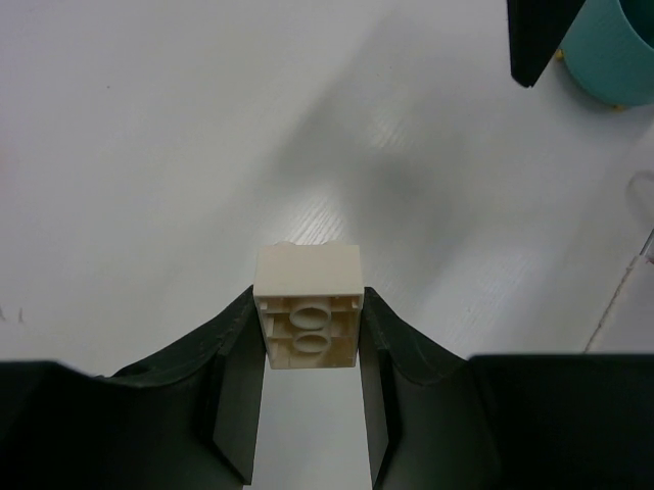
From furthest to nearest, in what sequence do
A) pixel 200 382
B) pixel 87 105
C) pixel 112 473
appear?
1. pixel 87 105
2. pixel 200 382
3. pixel 112 473

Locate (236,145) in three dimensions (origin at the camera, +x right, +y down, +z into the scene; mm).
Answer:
(-94, -100, 397)

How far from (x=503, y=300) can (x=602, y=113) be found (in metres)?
0.25

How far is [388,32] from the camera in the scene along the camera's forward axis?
1.423 feet

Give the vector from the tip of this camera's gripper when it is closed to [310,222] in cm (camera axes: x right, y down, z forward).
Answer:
(-1.4, -4.2, 24.5)

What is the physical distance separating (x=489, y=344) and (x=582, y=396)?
39.9 centimetres

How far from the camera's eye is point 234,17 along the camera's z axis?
41.7 cm

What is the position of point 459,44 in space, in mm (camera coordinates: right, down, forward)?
(142, -223, 441)

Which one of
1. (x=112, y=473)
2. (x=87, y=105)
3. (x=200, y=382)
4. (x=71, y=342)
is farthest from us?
(x=87, y=105)

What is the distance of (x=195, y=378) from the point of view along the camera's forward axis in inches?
2.77

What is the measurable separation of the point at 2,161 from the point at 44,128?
48mm

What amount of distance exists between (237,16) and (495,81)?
28.6 centimetres

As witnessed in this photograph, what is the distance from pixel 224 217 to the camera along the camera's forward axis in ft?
1.26

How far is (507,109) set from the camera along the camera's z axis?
43.5 centimetres

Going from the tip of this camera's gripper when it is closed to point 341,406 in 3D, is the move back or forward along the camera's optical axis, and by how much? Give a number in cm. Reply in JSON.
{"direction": "forward", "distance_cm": 22.2}

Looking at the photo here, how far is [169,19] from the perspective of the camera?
0.41m

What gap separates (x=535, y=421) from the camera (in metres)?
0.03

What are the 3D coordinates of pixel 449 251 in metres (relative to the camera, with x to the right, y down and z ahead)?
(0.120, 0.006, 0.405)

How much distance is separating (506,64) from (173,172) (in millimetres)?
377

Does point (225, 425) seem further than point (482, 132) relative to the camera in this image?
No

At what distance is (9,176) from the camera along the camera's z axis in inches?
14.55

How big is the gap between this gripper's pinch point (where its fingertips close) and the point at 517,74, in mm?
161

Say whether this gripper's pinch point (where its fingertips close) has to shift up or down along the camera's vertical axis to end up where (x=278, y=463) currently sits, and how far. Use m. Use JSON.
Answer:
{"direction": "down", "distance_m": 0.179}

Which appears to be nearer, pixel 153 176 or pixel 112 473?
pixel 112 473

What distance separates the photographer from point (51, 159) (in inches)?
14.80

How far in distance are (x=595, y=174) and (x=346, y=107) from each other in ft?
0.93
